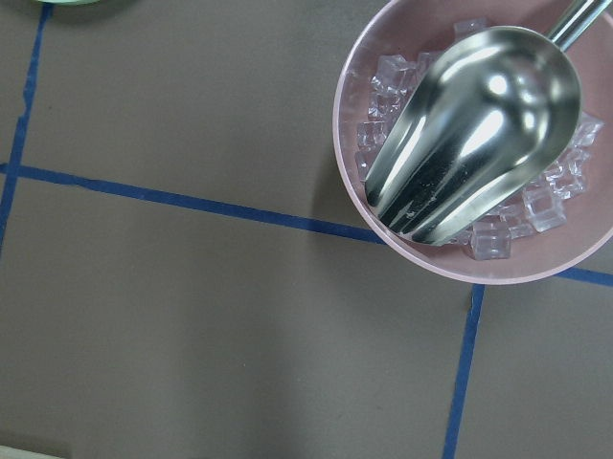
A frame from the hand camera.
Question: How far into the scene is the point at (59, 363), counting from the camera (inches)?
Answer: That's 14.6 in.

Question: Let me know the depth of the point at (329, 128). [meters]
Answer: Roughly 0.372 m.

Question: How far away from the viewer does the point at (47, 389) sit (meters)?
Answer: I'd estimate 0.371 m.

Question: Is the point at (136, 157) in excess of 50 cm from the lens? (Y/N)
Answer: N

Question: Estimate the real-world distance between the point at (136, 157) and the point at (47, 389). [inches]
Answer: 8.2 in

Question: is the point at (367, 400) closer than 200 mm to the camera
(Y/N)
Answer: N

